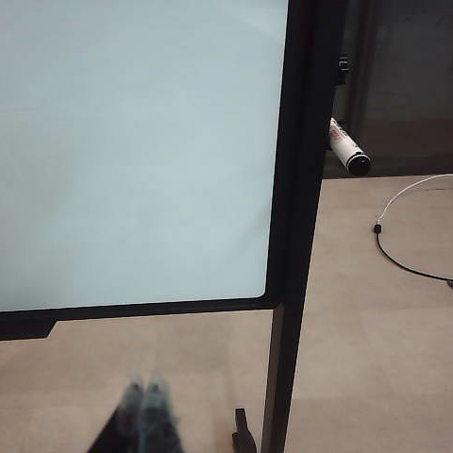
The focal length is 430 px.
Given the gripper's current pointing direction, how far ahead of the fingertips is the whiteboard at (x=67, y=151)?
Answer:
26.9 centimetres
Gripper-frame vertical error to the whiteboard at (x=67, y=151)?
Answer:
down: 5.1 centimetres
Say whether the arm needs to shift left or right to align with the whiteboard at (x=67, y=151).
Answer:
left
